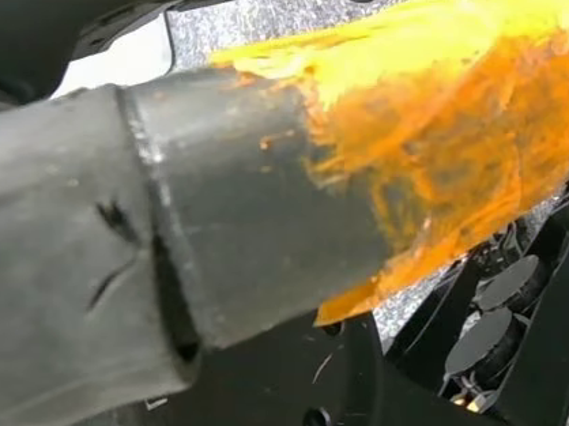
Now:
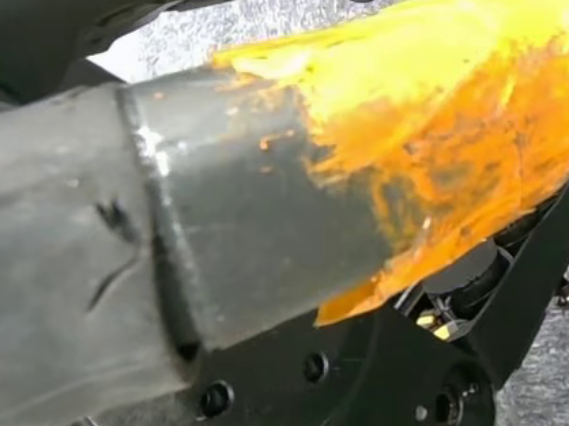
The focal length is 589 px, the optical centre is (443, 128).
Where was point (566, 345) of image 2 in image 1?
out of view
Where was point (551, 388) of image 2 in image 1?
out of view
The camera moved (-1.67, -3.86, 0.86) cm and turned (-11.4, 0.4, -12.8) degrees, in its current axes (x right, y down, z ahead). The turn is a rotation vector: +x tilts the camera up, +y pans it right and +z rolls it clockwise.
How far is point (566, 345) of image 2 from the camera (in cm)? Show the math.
Match in image 1: out of view, so can't triangulate
Depth by eye ≈ 95.2 cm
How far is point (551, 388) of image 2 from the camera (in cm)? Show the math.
Match in image 1: out of view, so can't triangulate
Depth by eye ≈ 96.6 cm
